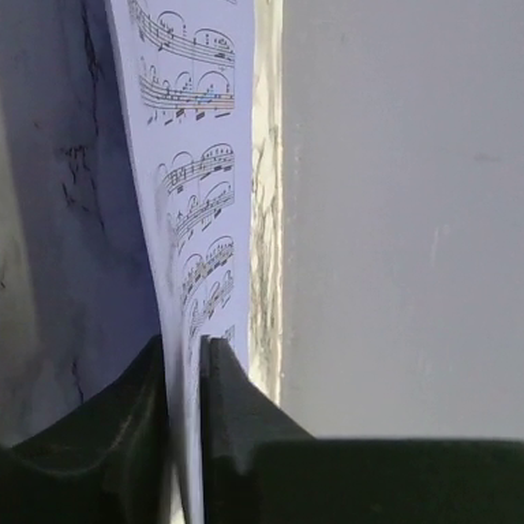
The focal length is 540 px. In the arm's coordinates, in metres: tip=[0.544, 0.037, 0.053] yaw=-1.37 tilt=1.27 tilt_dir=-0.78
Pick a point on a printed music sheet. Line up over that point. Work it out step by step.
Printed music sheet: pixel (179, 0)
Where the gripper would land: (84, 330)
Error right in the picture ≈ 0.059 m
Error up in the picture ≈ 0.098 m
Picture right, in the arm's axes = (cos(yaw), sin(yaw)) = (cos(-1.37), sin(-1.37)) = (0.199, -0.980)
Picture up, in the arm's axes = (-sin(yaw), cos(yaw)) = (0.980, 0.199)
Move = error right · picture right + error up · picture up = 0.059 · (0.199, -0.980) + 0.098 · (0.980, 0.199) = (0.108, -0.038) m
New position = tip + move = (0.544, 0.037) + (0.108, -0.038) = (0.652, -0.001) m
Distance to move = √(0.108² + (-0.038)²) = 0.114 m
Lined up already (within 0.02 m)? 0.114 ≥ 0.02, so no
